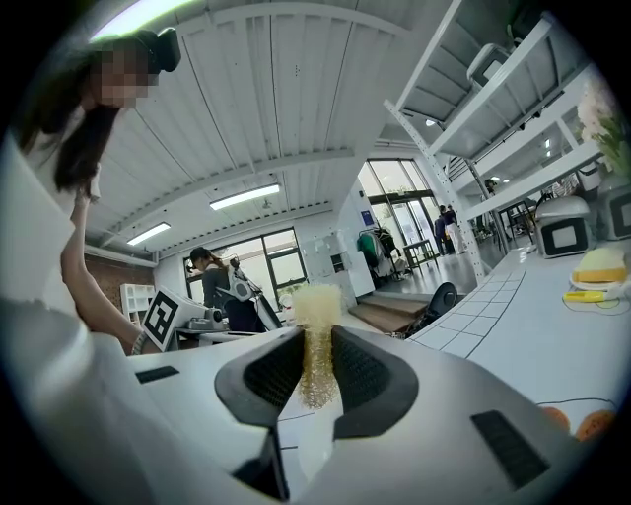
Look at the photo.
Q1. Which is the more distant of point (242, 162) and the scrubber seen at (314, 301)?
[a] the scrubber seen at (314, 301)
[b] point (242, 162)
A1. b

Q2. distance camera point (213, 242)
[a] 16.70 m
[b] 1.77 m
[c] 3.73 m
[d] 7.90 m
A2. c

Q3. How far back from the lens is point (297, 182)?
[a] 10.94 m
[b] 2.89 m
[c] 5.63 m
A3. b

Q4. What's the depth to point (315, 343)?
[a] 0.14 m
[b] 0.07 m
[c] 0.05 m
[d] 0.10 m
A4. d

